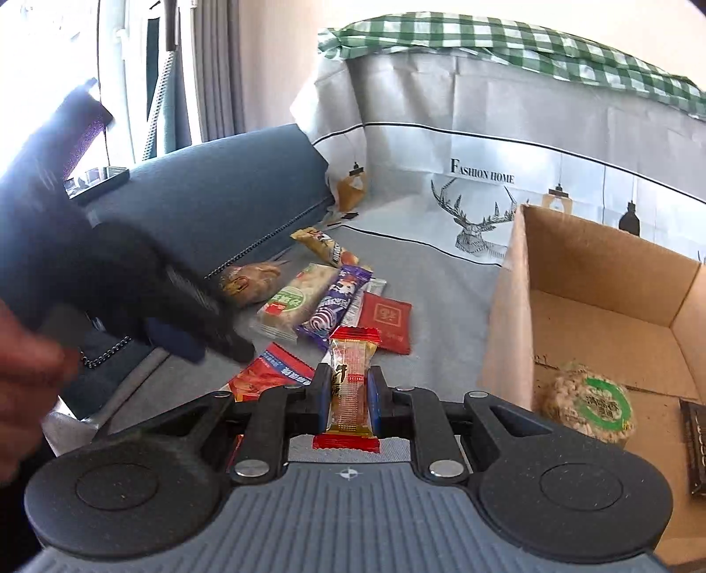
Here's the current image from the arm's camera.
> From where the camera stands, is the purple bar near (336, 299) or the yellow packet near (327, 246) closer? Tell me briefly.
The purple bar, it seems.
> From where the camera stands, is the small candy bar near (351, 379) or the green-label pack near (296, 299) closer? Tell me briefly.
The small candy bar, it seems.
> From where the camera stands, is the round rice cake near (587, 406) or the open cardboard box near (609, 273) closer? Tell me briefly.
The round rice cake, it seems.
